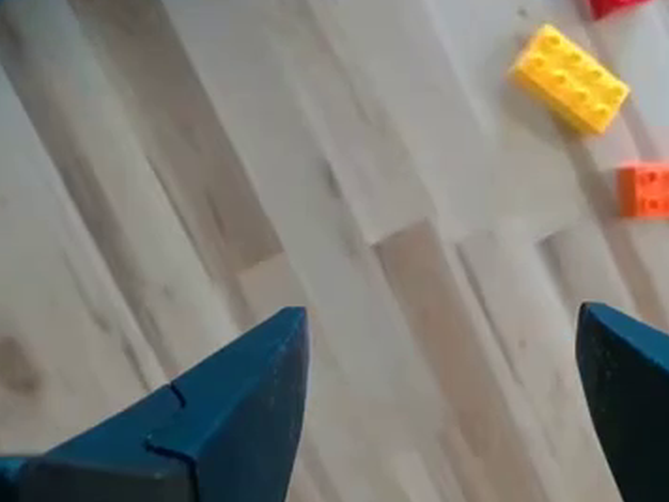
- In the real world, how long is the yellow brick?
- Around 6.5 centimetres, longest side.
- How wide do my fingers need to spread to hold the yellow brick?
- My estimate is 3.5 centimetres.
